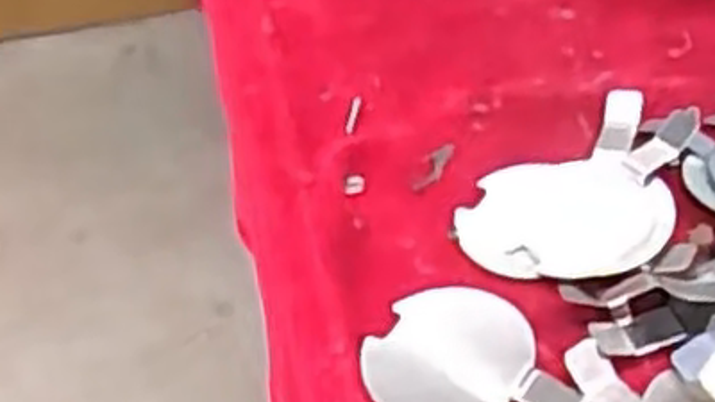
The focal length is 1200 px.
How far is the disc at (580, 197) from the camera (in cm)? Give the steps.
Opposite edges: (474, 265), (698, 114)
Real span ≈ 9.5 cm
Apparent span = √((698 − 474)² + (265 − 114)²) = 270 px
Distance = focal length × real span ÷ apparent span = 1200 × 9.5 ÷ 270 = 42.2 cm
